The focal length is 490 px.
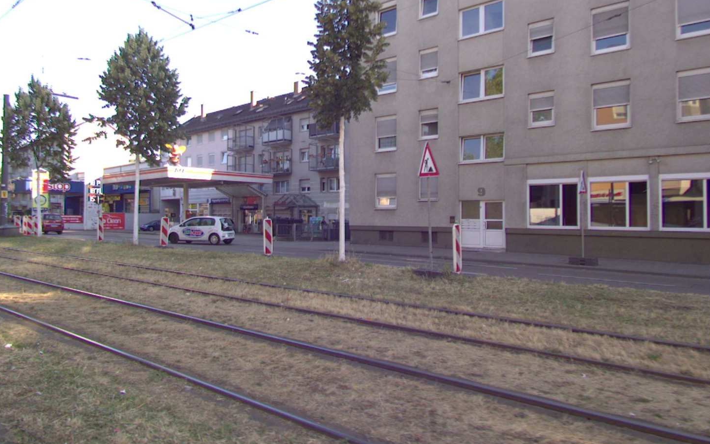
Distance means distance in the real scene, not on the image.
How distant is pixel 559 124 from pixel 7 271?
62.0ft

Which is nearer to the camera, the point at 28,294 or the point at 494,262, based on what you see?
the point at 28,294

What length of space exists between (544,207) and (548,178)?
102 inches

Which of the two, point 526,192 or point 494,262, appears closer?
point 494,262

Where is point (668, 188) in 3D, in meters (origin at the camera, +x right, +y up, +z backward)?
(10.38, 1.13, -17.28)

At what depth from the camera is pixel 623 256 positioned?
17997 mm

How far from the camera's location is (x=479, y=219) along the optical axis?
2101cm

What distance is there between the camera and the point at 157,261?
14.8m

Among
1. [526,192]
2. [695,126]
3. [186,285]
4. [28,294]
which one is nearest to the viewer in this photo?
[28,294]

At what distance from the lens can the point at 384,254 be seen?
21.1 m

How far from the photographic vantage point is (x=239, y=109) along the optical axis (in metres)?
61.2

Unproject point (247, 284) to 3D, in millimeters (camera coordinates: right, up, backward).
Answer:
(-2381, -1342, -10648)

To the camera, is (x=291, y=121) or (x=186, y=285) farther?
(x=291, y=121)

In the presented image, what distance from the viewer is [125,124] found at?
16.6 metres

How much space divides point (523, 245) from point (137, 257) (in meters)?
14.4

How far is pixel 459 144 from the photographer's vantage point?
70.2 ft

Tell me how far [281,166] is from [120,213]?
35.0 m

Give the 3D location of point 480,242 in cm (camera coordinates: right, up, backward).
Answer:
(518, -82, -2103)

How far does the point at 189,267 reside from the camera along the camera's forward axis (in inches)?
529

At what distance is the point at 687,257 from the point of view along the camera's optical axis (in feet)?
55.6

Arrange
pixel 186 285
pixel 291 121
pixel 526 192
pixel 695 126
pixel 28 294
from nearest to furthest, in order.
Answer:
pixel 28 294
pixel 186 285
pixel 695 126
pixel 526 192
pixel 291 121

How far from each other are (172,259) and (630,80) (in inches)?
656

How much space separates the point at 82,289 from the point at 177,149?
101 ft
